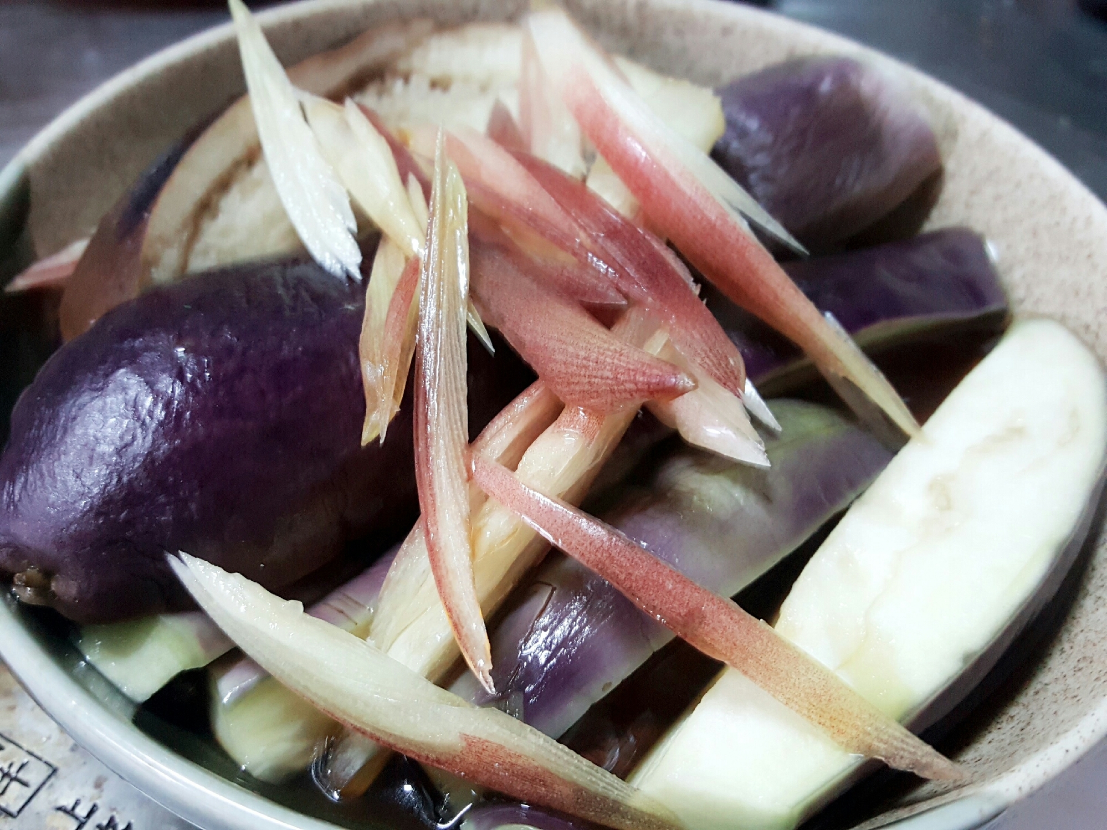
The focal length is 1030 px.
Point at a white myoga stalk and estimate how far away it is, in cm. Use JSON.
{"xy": [450, 415], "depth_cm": 12.3}
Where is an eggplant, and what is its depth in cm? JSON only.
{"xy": [688, 537], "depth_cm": 13.0}
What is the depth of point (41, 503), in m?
0.118
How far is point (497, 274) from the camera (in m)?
0.135
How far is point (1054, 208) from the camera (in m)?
0.170
